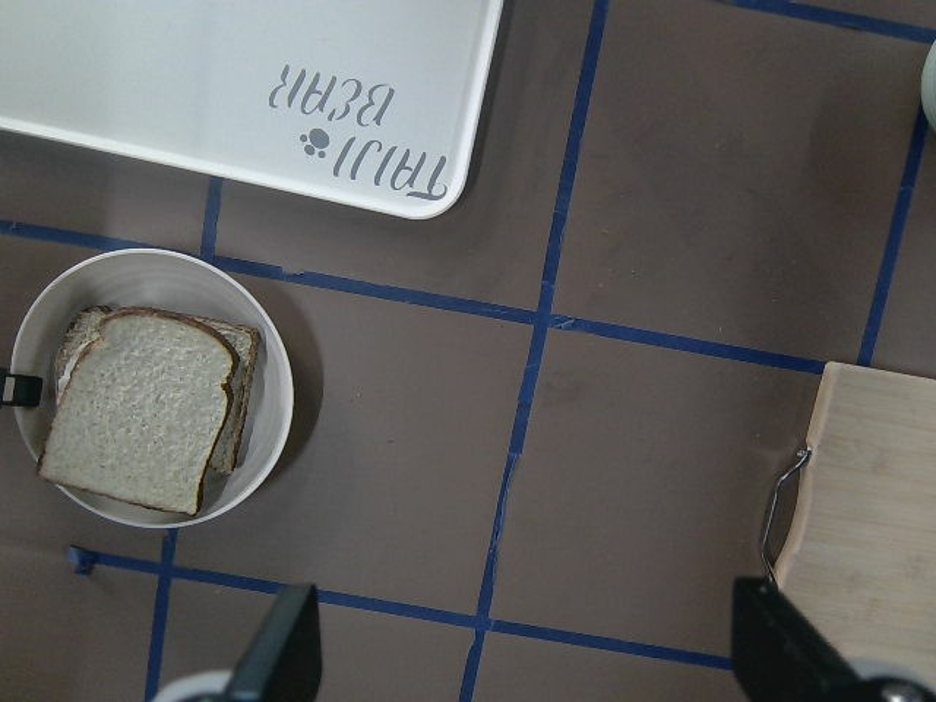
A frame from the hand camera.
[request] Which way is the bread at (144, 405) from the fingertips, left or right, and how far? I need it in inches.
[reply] left: 9.3
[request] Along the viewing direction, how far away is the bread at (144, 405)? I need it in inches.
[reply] 18.2
